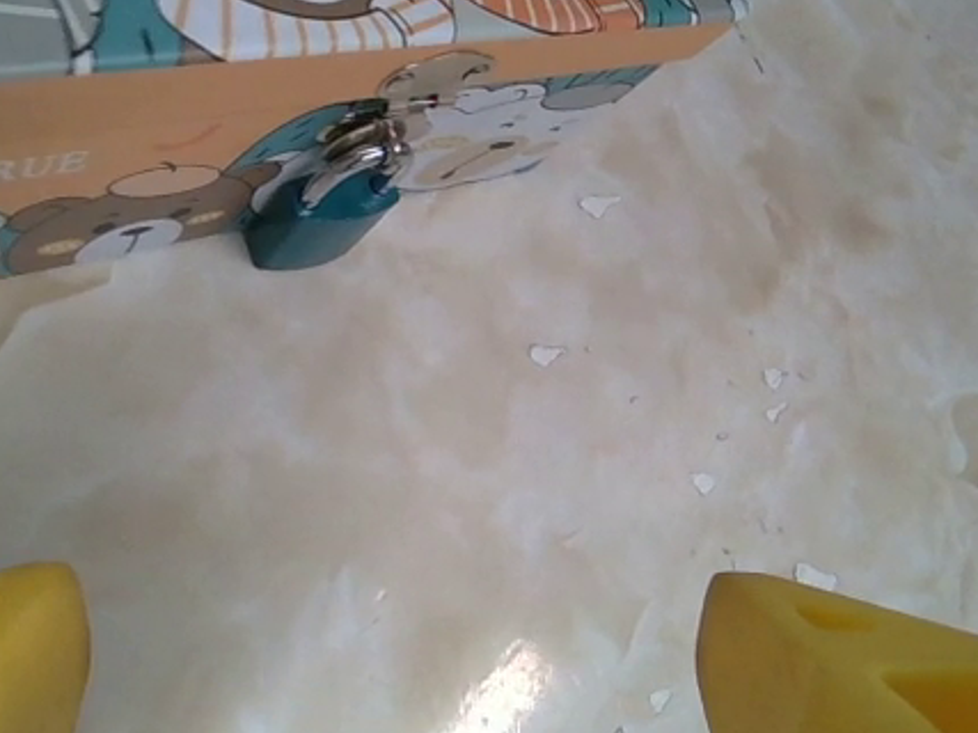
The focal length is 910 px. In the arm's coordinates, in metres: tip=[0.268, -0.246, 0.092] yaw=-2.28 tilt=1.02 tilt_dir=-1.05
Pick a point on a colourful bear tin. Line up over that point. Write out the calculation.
Colourful bear tin: pixel (12, 5)
Going straight down, the gripper lands at: (173, 667)
Offset right in the image ≈ -0.050 m
Offset up in the image ≈ 0.064 m
Image right, in the arm's axes = (cos(yaw), sin(yaw)) = (cos(-2.28), sin(-2.28)) = (-0.651, -0.759)
Image up, in the arm's axes = (-sin(yaw), cos(yaw)) = (0.759, -0.651)
Move = offset right · image right + offset up · image up = -0.050 · (-0.651, -0.759) + 0.064 · (0.759, -0.651) = (0.081, -0.004) m
Target = tip + move = (0.268, -0.246) + (0.081, -0.004) = (0.349, -0.250) m
Distance to move = √(0.081² + (-0.004)²) = 0.081 m
Lined up before moving (within 0.02 m)? 0.081 ≥ 0.02, so no
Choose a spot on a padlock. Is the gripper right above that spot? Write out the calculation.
Padlock: pixel (319, 214)
Going straight down, the gripper lands at: (173, 667)
Offset right in the image ≈ 0.010 m
Offset up in the image ≈ 0.080 m
Image right, in the arm's axes = (cos(yaw), sin(yaw)) = (cos(-2.28), sin(-2.28)) = (-0.651, -0.759)
Image up, in the arm's axes = (-sin(yaw), cos(yaw)) = (0.759, -0.651)
Move = offset right · image right + offset up · image up = 0.010 · (-0.651, -0.759) + 0.080 · (0.759, -0.651) = (0.054, -0.060) m
Target = tip + move = (0.268, -0.246) + (0.054, -0.060) = (0.322, -0.306) m
Distance to move = √(0.054² + (-0.060)²) = 0.081 m
Lined up (within 0.02 m)? 0.081 ≥ 0.02, so no
